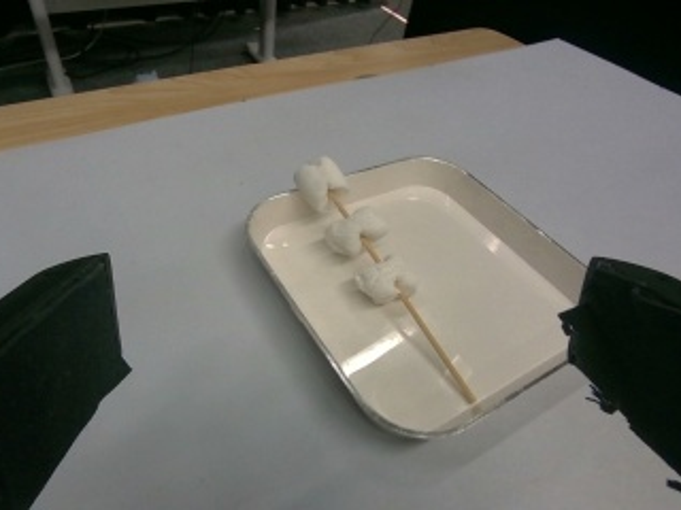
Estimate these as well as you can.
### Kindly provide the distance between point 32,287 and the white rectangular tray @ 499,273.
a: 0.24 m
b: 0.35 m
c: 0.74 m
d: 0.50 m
a

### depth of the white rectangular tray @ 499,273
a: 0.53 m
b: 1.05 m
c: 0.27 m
c

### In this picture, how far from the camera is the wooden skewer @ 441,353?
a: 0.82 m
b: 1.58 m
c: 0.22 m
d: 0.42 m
c

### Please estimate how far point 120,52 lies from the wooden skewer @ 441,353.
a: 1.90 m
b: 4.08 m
a

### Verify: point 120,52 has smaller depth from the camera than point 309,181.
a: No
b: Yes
a

